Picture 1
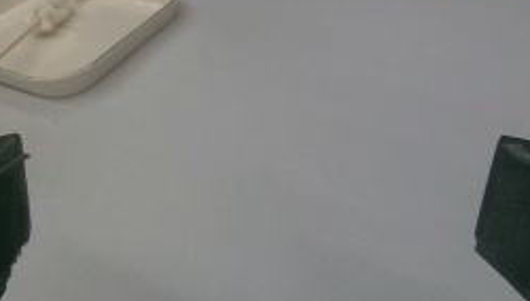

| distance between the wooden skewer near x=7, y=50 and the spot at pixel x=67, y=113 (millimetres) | 93 |
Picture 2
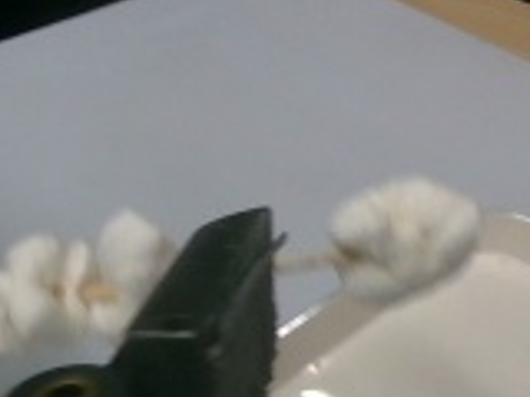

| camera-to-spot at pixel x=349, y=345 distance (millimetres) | 259 |
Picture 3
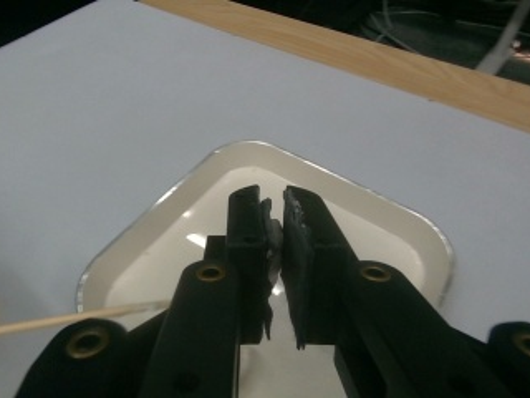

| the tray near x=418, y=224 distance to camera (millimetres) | 201 |
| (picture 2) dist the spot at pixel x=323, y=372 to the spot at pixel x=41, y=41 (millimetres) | 312 |
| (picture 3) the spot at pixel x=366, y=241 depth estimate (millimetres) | 211 |
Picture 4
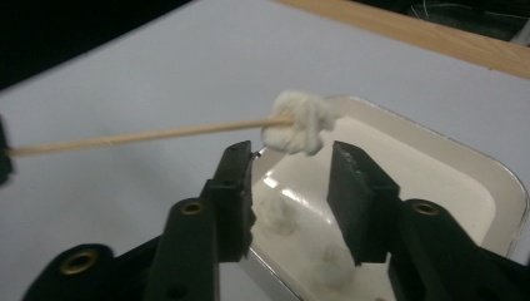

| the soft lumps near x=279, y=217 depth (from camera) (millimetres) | 187 |
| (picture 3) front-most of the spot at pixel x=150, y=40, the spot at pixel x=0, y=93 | spot at pixel x=0, y=93 |
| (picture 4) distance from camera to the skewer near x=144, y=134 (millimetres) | 230 |
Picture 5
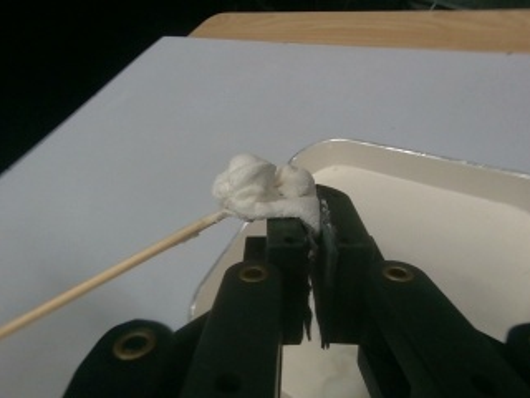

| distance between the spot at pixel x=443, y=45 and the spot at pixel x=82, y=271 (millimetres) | 351 |
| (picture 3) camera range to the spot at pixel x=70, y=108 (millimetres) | 296 |
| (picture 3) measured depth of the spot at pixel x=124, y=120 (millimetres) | 285 |
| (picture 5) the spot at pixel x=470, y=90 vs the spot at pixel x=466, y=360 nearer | spot at pixel x=466, y=360 |
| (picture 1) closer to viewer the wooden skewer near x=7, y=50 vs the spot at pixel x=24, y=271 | spot at pixel x=24, y=271 |
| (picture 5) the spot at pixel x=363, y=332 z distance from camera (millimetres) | 76 |
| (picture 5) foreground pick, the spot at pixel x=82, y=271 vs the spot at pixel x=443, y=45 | spot at pixel x=82, y=271 |
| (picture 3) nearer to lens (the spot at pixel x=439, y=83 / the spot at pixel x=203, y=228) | spot at pixel x=203, y=228 |
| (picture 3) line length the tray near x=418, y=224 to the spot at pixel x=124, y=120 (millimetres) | 227 |
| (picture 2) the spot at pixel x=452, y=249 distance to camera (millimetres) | 93 |
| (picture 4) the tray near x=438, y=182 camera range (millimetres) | 190 |
